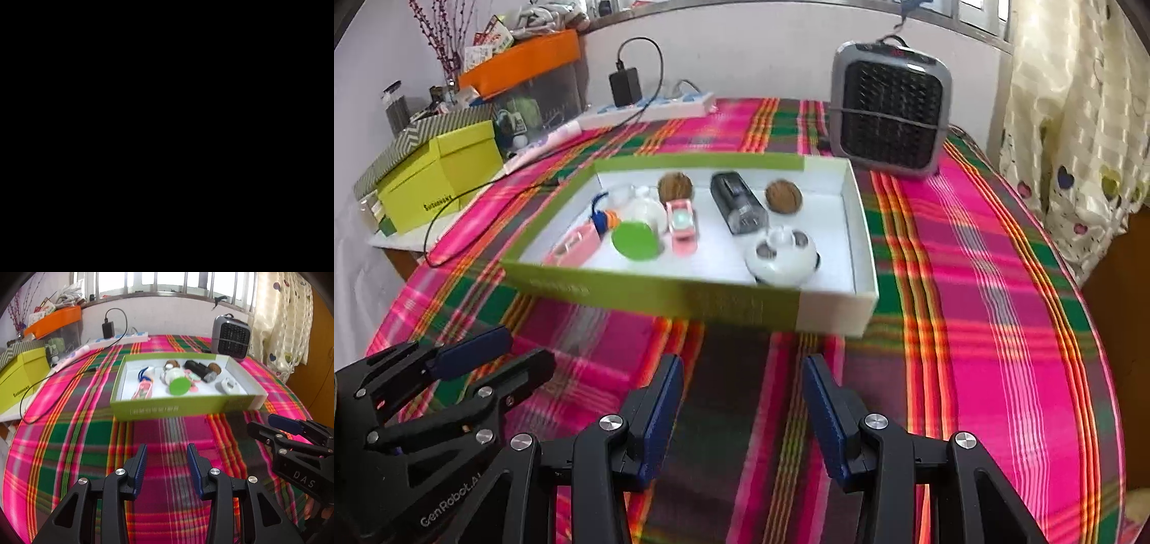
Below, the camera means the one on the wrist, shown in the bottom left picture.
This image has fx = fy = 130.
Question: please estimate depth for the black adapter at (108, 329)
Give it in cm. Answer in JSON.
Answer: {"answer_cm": 36.0}

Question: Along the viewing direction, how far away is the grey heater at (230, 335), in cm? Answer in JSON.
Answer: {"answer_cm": 26.6}

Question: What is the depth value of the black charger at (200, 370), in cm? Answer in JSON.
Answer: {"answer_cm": 22.8}

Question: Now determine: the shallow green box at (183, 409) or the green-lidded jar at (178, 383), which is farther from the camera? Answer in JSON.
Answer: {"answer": "green-lidded jar"}

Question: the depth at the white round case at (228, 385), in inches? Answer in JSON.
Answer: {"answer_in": 8.5}

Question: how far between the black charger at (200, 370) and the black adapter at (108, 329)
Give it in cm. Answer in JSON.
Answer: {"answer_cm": 38.1}

